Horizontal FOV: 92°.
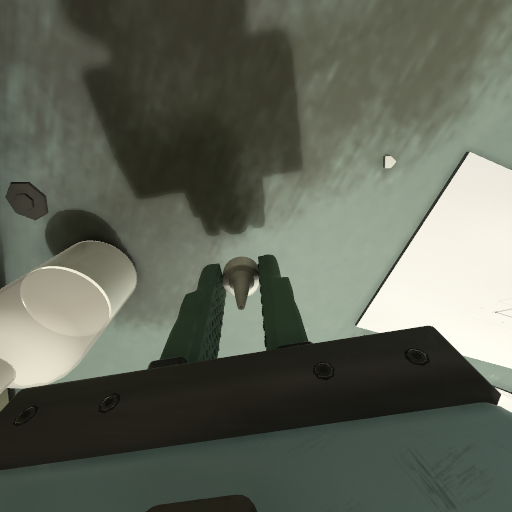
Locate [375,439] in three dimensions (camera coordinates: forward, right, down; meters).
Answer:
(0.041, 0.020, 0.031)

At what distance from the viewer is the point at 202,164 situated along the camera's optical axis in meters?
0.164

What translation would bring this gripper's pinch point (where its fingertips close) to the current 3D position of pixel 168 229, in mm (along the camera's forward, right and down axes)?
(31, -56, -30)

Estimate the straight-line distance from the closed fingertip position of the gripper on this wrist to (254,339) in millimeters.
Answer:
104

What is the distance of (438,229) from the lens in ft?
0.611

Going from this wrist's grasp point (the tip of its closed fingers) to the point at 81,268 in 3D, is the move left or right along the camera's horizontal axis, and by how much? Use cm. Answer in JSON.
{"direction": "left", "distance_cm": 9.6}

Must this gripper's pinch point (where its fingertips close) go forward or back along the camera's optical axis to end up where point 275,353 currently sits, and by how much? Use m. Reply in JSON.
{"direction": "back", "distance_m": 0.090}

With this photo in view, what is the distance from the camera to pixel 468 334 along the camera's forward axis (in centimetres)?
23.3

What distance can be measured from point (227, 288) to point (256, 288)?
17 mm

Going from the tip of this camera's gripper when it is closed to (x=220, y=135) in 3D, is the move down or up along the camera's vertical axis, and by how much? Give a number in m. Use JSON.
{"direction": "up", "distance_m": 0.088}

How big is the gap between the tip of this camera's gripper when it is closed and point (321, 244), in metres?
0.074

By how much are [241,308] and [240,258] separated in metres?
0.035

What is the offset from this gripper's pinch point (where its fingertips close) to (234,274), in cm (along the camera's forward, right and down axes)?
(-1.2, -0.3, 0.0)

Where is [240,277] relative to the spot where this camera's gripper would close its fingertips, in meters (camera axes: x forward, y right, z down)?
(-0.014, 0.000, 0.001)

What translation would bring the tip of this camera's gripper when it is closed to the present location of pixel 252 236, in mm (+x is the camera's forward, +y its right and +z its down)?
(35, 6, -26)

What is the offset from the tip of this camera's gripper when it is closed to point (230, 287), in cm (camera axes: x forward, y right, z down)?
(-0.7, -0.6, 0.8)

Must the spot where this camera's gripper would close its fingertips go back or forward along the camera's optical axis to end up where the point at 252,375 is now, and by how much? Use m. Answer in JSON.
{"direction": "back", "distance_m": 0.094}

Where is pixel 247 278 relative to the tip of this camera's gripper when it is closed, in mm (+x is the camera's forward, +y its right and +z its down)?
(-13, 4, 2)

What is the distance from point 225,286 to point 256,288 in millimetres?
18

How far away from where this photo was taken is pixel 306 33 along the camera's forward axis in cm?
13.7
